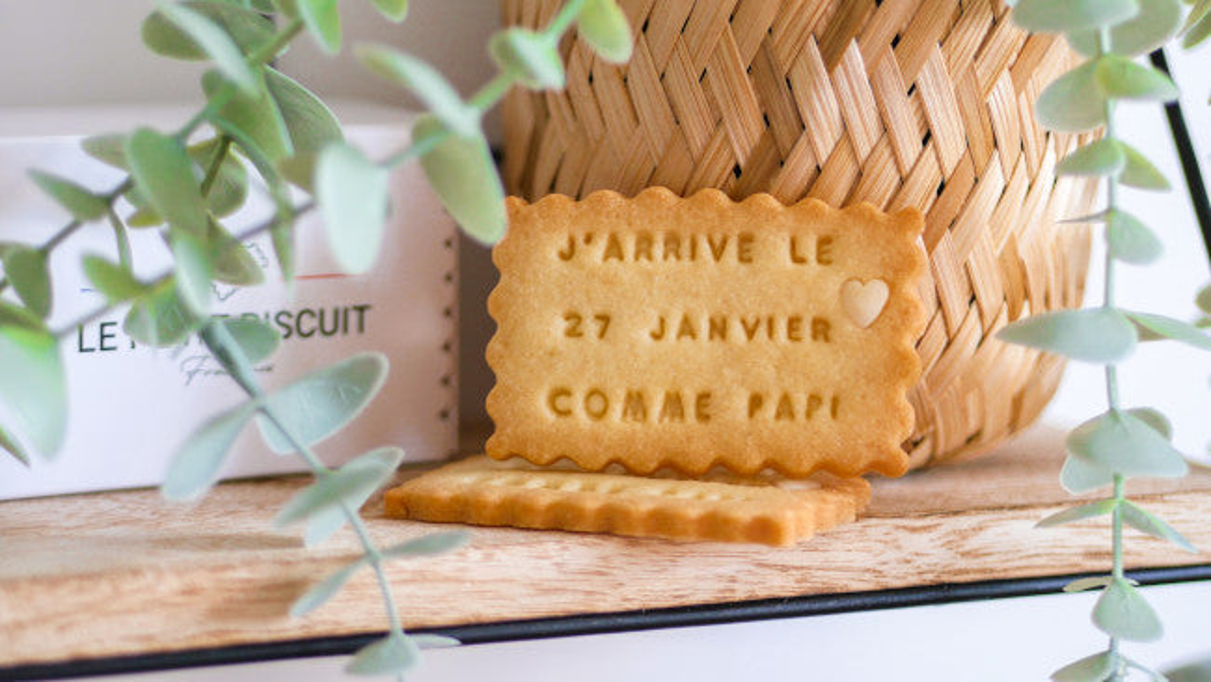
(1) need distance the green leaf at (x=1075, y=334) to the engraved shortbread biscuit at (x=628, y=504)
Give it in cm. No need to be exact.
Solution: It's about 9 centimetres.
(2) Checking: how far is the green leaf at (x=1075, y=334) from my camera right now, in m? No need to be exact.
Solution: Its depth is about 0.32 metres.
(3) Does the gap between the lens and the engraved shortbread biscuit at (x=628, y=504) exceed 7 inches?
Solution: yes
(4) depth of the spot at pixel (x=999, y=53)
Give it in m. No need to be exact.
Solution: I'd say 0.39 metres.
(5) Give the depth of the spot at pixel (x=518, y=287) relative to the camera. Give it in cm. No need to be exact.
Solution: It's 40 centimetres away.
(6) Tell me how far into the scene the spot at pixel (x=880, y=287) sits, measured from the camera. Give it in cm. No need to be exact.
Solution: The spot at pixel (x=880, y=287) sits about 39 centimetres away.
